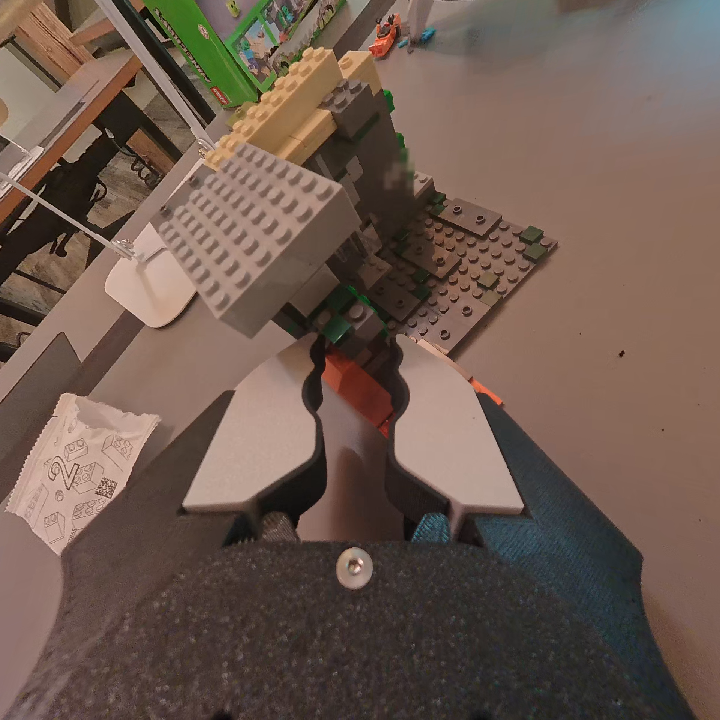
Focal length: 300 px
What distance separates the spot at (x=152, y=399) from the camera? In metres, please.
Somewhere near 0.231 m.
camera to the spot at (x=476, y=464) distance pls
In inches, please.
Maybe 2.8 in.
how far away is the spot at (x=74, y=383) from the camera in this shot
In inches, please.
I'd estimate 11.2 in.
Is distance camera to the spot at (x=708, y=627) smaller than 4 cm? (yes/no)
No
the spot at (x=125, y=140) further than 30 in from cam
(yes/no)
Yes
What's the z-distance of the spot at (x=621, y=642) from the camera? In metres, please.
Roughly 0.045 m from the viewpoint.
